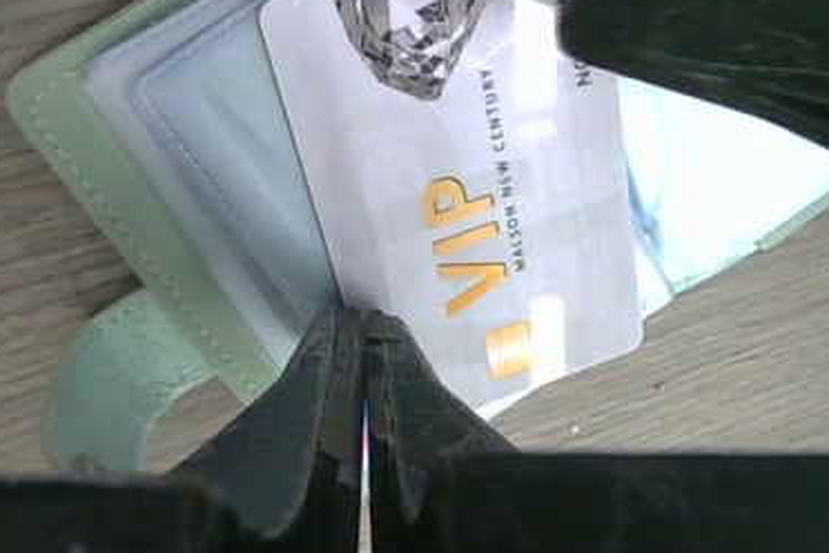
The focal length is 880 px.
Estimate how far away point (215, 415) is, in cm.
16.2
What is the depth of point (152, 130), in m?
0.133
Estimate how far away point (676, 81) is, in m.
0.110
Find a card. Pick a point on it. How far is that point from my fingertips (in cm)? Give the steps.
Where the fingertips would meet: at (361, 333), depth ≈ 14.9 cm
Card: at (460, 148), depth ≈ 14.1 cm
Ahead = object depth − fingertip depth = 14.1 − 14.9 = -0.8 cm
Right of the fingertips ≈ 1.6 cm
Down from the fingertips ≈ -3.1 cm
Distance = √(ahead² + right² + down²) = √((-0.8)² + 1.6² + (-3.1)²) = 3.6 cm
